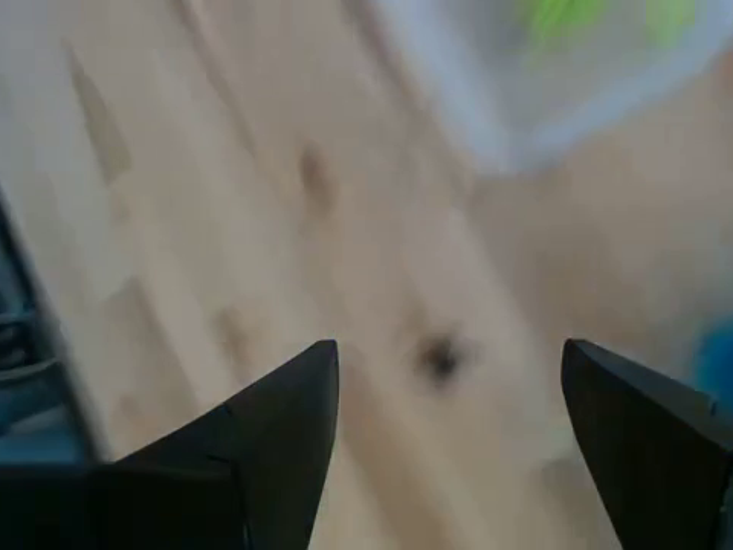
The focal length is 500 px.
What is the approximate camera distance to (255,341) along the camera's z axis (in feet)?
1.061

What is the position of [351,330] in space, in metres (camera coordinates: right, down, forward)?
(-0.008, 0.033, 0.294)

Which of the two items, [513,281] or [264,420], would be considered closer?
[264,420]

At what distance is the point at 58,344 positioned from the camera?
0.395 metres

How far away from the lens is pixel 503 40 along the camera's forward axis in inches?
9.91

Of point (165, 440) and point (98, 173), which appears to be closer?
point (165, 440)

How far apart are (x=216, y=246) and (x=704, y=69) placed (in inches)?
11.44

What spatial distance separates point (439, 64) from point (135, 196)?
0.231 metres

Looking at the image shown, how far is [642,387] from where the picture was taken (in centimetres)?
7.6

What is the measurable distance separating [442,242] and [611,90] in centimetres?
11.2

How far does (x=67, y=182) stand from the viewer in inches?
15.46

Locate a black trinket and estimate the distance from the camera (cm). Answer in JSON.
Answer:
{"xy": [440, 359], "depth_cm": 27.1}

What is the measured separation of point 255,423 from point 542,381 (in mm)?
211

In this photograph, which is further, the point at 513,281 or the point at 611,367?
the point at 513,281

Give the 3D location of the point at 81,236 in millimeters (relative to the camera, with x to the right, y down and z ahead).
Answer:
(-211, -29, 388)

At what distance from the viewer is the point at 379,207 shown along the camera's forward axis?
0.935 feet

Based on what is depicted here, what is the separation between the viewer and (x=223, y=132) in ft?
1.082

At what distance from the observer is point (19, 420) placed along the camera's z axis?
38.1 centimetres
